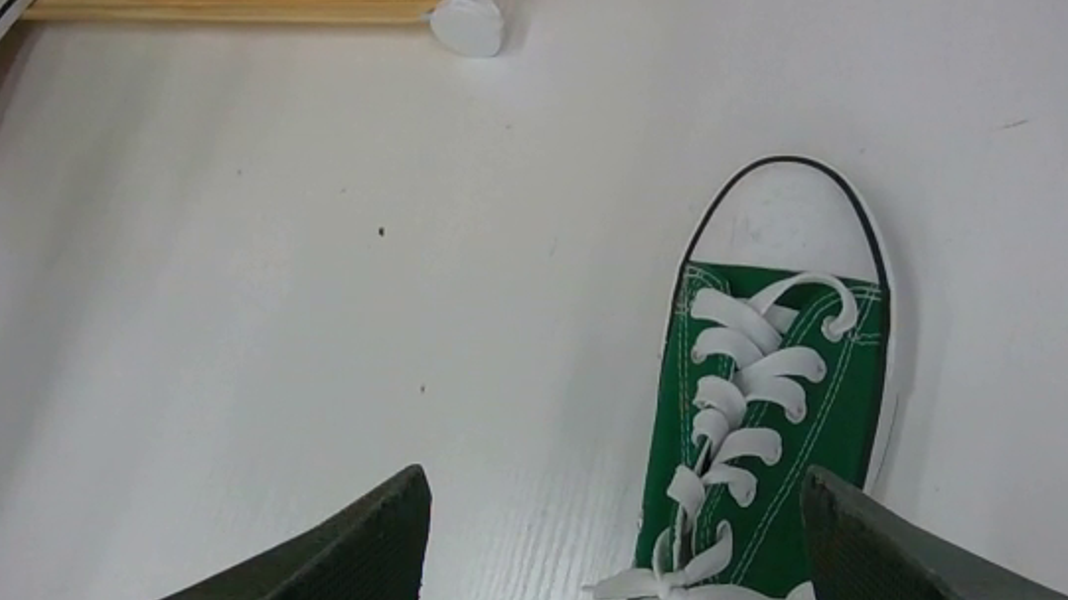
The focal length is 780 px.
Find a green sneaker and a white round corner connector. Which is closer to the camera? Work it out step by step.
Green sneaker: at (776, 366), depth ≈ 26.3 cm
White round corner connector: at (464, 20), depth ≈ 38.1 cm
Comparison: 26.3 < 38.1
Closer to the camera: green sneaker
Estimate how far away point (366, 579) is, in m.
0.111
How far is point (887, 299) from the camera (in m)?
0.283
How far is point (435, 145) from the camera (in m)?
0.389
